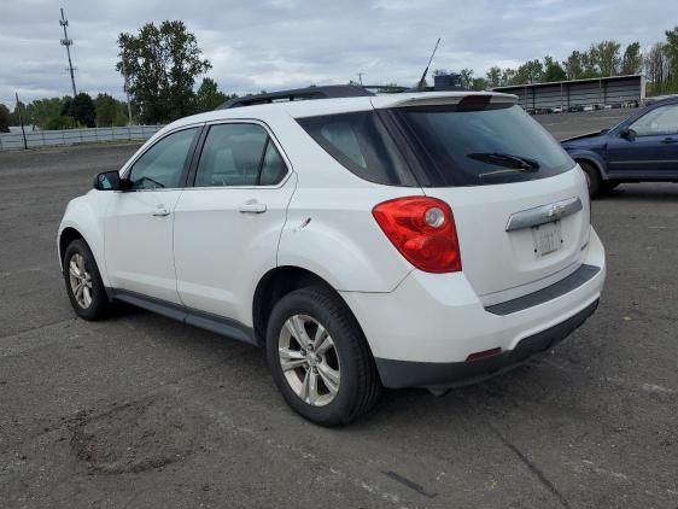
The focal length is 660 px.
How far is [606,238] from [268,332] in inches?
224

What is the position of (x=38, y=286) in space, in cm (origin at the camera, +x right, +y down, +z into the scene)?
(-317, 34, 693)

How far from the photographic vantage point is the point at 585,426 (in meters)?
3.44

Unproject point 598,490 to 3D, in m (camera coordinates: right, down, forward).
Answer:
(1.12, 1.02, 2.88)

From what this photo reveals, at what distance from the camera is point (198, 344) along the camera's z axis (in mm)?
4946

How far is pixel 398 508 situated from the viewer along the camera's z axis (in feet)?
9.22

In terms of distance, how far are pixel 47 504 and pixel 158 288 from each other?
185 centimetres

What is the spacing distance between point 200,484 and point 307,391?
0.76 meters

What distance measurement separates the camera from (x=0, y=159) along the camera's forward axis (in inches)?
1339

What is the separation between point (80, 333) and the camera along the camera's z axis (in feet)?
17.4

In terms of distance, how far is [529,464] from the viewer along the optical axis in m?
3.10

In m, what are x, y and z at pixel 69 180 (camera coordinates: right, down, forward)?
(-8.15, -2.24, 19.89)

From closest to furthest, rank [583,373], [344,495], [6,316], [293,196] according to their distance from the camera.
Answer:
[344,495] < [293,196] < [583,373] < [6,316]

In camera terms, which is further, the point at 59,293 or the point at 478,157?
the point at 59,293

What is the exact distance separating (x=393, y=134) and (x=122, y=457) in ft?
6.89

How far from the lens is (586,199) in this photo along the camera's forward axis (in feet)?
12.9

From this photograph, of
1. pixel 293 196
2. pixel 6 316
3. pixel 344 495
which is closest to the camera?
pixel 344 495

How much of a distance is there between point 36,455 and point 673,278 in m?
5.43

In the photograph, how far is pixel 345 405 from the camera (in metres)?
3.34

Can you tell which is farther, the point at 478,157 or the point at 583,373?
the point at 583,373

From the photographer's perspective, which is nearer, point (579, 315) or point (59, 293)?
point (579, 315)

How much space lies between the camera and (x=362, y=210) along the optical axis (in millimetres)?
3124

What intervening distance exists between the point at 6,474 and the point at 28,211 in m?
11.1
